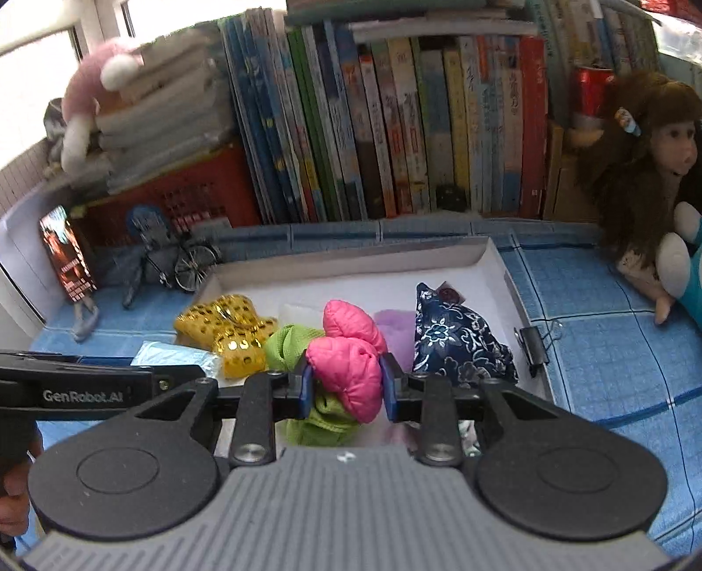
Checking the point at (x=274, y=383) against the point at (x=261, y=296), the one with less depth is the point at (x=274, y=383).
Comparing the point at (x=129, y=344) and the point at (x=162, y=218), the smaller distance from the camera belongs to the point at (x=129, y=344).
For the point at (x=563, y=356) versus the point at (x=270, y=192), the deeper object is the point at (x=270, y=192).
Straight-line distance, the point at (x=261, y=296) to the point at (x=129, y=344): 6.9 inches.
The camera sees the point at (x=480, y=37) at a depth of 10.1 inches.
